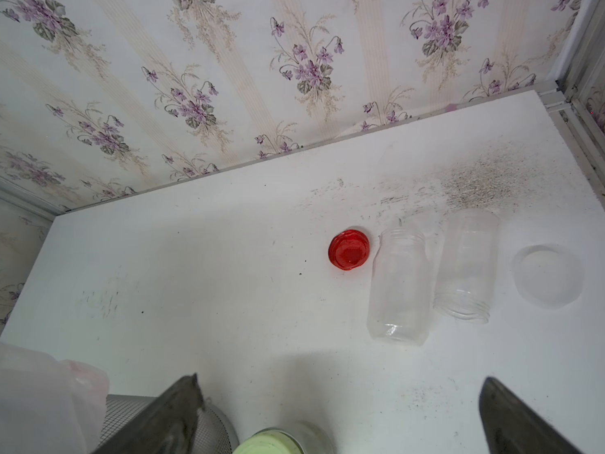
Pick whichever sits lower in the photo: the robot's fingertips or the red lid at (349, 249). the robot's fingertips
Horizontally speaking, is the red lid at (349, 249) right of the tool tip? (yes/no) yes
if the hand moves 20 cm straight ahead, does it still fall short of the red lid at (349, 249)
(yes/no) yes
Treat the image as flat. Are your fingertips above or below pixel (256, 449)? above
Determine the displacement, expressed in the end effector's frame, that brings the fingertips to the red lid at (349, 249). right: 1.6 cm; down: 12.1 cm; forward: 31.5 cm
